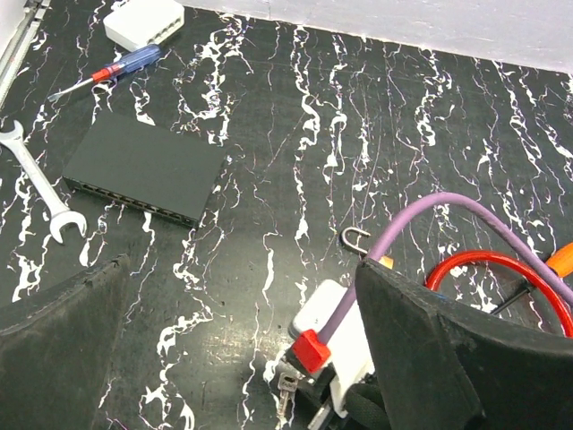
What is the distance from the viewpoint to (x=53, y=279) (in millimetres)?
370

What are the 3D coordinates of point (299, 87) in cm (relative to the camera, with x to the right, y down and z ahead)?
(1.7, -18.3, 56.0)

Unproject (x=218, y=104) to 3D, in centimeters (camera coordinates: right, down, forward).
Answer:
(-9.1, -14.8, 51.5)

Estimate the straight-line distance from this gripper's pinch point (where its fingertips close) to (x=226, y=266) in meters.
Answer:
0.28

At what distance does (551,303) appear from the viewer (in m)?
0.47

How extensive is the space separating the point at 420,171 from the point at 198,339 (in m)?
0.36

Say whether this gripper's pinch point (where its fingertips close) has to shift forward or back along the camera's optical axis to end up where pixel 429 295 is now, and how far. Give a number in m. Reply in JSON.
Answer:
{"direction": "back", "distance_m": 0.040}

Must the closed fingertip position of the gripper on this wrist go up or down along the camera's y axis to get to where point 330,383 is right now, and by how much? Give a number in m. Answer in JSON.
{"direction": "down", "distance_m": 0.085}

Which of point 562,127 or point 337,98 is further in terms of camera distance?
point 562,127

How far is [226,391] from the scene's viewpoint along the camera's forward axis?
36.3 centimetres

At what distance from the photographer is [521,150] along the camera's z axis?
1.957ft

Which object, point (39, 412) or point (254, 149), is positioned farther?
point (254, 149)

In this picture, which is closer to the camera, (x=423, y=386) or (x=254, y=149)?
(x=423, y=386)

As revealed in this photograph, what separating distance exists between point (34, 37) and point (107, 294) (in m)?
0.55

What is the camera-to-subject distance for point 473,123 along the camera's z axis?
1.971 ft

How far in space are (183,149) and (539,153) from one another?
20.24 inches

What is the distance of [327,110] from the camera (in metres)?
0.55

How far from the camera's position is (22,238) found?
380 mm

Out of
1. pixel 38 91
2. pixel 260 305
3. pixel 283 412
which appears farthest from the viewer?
pixel 38 91

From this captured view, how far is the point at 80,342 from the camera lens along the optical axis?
0.328 feet

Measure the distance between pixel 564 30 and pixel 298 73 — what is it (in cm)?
42.3

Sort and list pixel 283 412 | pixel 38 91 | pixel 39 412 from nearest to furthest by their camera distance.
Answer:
pixel 39 412 < pixel 283 412 < pixel 38 91

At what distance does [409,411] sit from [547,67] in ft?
2.57

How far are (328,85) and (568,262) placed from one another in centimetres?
37.7

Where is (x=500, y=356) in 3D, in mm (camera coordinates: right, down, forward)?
(36, 24, 69)

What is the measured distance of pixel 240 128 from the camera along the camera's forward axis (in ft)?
1.66

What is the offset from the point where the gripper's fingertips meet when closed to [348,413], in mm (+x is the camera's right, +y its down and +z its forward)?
(58, 109, 105)
